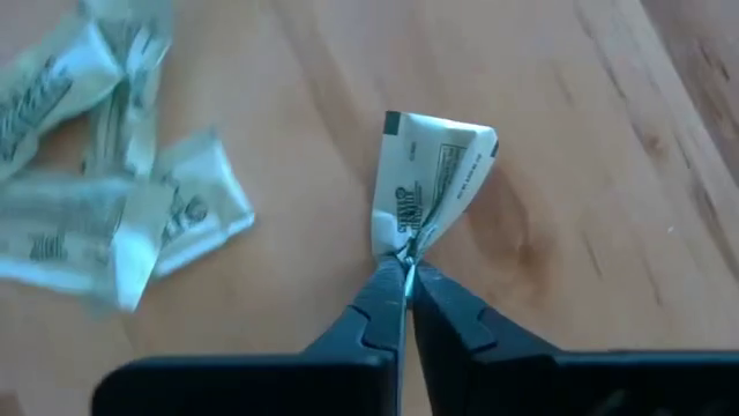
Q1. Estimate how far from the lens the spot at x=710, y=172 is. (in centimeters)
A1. 9.8 cm

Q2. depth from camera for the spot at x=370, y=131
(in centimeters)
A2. 9.8 cm

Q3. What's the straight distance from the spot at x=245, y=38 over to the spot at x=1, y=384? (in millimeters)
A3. 113 mm

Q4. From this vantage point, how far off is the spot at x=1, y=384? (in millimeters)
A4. 100 mm

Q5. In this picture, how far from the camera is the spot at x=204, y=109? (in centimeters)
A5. 9.7 cm

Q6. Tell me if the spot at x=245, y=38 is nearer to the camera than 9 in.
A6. yes

